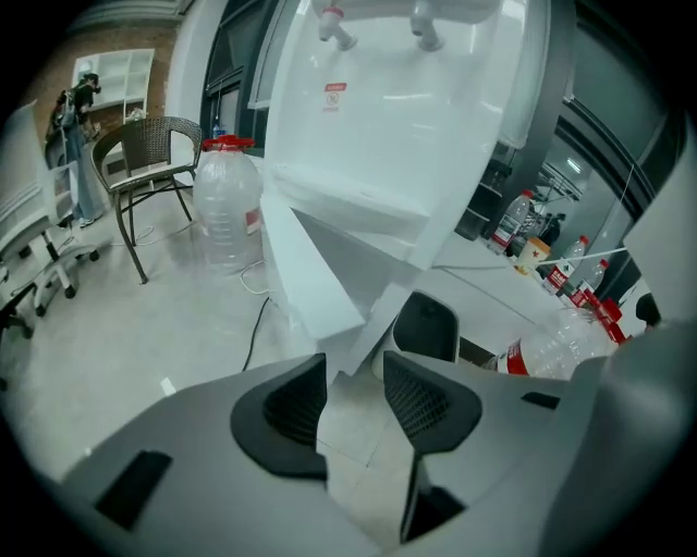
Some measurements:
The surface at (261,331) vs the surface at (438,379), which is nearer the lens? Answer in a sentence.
That's the surface at (438,379).

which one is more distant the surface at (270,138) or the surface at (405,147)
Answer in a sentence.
The more distant is the surface at (270,138).

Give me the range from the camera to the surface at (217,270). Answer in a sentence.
It's 0.599 metres away.

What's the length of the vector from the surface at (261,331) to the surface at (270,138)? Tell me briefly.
Straight line: 0.513 metres.

